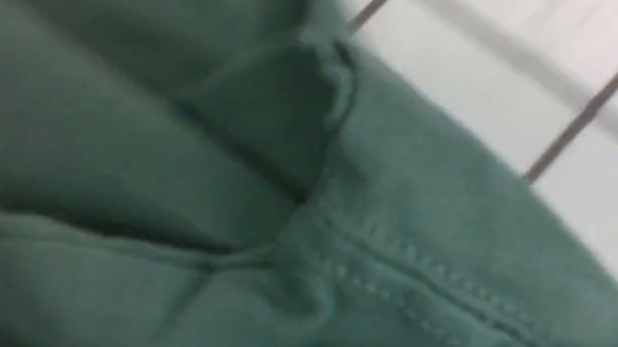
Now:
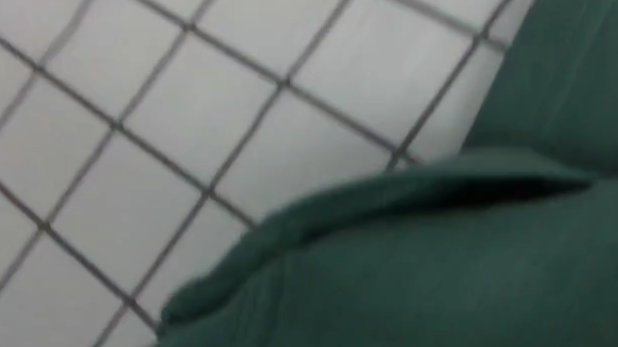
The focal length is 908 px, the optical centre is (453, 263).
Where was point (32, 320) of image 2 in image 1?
out of view
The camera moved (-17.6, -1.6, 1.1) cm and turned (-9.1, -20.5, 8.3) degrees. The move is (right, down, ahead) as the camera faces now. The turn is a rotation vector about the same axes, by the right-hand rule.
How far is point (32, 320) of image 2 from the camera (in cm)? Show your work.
Same point in image 1: out of view, so can't triangulate
Depth by eye ≈ 27.3 cm
